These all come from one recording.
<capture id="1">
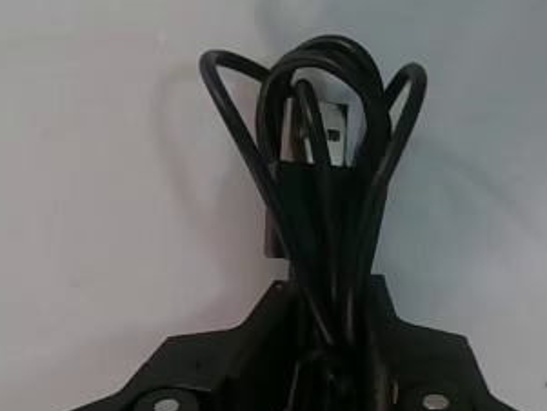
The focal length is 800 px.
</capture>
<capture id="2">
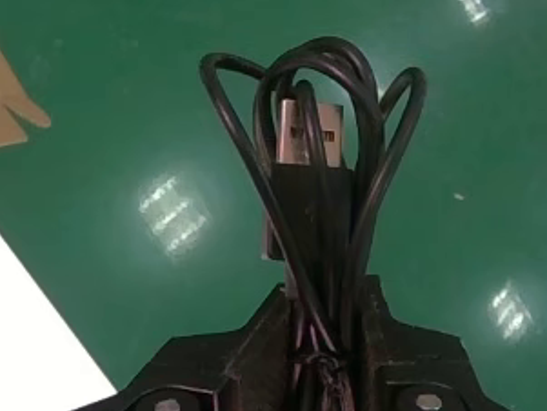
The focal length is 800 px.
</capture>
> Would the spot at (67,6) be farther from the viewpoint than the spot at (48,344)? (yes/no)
yes
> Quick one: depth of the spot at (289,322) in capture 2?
147 mm
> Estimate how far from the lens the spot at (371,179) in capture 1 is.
146 mm
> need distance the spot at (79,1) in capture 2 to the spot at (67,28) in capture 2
30 mm
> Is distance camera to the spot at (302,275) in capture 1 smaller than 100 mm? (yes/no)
no
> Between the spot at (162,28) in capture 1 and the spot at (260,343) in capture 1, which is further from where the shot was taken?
the spot at (162,28) in capture 1
